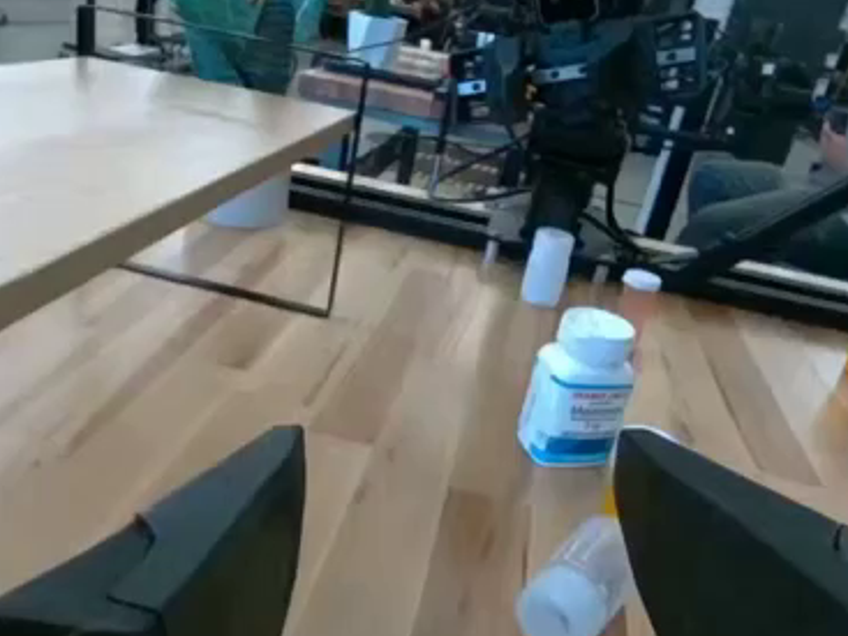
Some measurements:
Test item: indicate whether the round white cap at (558, 604) is located left or right of the gripper.
=> Right.
Robot, how far forward along the tool axis is the round white cap at (558, 604) from your fingertips?
=> 14.0 centimeters.
For the round white cap at (558, 604), give the up-or-down offset from the gripper's boresight in the wrist image.
=> Down: 14.2 centimeters.
